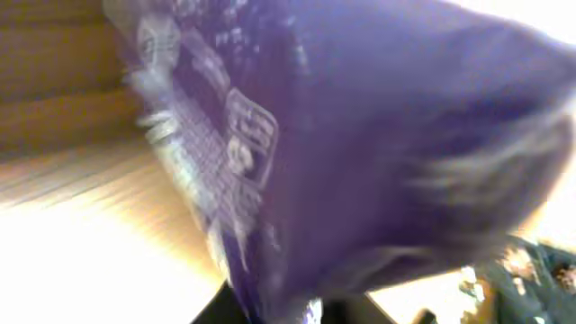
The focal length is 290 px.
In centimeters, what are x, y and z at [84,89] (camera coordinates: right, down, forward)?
(-8.2, -2.9, 11.8)

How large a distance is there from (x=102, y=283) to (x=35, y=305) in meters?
0.023

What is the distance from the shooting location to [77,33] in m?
0.114

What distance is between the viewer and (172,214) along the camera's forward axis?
0.149 meters

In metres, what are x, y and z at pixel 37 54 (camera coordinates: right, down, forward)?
(-0.092, -0.039, 0.107)

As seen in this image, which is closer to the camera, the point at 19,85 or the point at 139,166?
the point at 19,85

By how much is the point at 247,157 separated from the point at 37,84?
3.33 inches

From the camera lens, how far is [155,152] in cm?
14.0

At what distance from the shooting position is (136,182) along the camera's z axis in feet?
0.444

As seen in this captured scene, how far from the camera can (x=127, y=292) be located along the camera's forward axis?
0.139m

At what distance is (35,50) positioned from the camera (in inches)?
4.20

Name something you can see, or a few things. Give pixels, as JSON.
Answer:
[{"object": "purple packet", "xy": [361, 154]}]

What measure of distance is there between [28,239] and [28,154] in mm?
33

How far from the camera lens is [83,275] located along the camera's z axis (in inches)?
4.96

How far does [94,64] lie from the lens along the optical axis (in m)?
0.119

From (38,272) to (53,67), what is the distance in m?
0.081

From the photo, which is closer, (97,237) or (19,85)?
(19,85)
